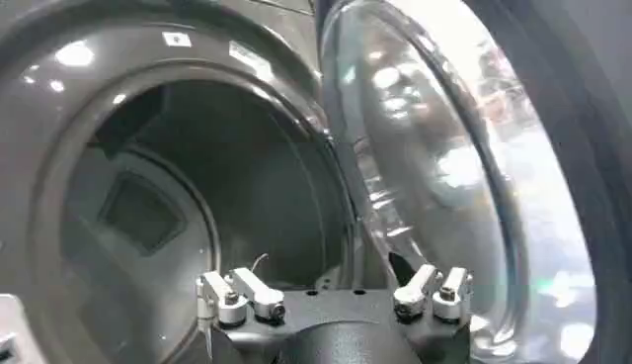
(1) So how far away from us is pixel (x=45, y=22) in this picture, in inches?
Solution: Approximately 11 in.
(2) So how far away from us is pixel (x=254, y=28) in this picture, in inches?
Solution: Approximately 17 in.
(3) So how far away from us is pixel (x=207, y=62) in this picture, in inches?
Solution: Approximately 16 in.
